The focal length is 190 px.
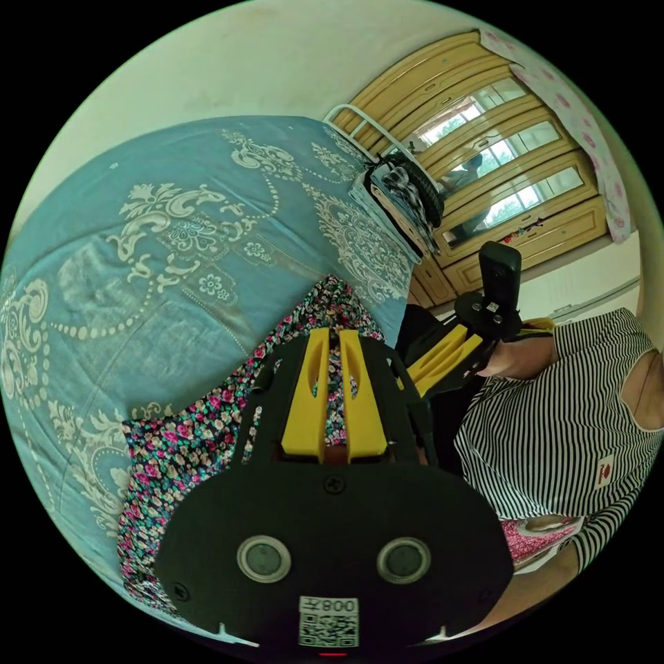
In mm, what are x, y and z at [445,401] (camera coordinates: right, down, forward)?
(354, 202, 544)

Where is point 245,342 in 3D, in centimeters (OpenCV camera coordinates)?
(-15.0, 0.6, 31.0)

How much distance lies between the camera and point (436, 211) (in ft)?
2.872

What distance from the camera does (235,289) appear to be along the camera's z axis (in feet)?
1.049

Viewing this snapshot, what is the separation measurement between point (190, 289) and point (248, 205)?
0.852 feet

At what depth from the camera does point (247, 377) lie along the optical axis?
280mm

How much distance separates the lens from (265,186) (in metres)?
0.418

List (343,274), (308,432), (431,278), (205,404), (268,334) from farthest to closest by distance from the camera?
(431,278) → (343,274) → (268,334) → (205,404) → (308,432)

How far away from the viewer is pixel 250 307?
330mm

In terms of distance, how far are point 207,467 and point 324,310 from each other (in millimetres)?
347

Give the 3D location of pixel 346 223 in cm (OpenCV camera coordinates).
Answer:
(4.1, -38.2, 57.9)

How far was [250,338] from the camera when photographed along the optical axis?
1.037ft

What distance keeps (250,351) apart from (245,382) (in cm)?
5.8

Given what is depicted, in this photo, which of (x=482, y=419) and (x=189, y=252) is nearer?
(x=189, y=252)

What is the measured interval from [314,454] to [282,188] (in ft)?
2.075

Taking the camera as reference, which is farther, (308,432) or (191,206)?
(191,206)

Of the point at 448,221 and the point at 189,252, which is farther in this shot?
the point at 448,221

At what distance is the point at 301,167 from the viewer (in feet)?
1.766

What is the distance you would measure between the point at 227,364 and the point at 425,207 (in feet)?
3.812

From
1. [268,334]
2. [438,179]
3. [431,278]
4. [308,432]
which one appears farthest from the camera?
[431,278]

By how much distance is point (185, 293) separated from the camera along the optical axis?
26.3cm

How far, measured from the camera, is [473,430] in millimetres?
433

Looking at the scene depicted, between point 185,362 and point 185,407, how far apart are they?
0.069 m
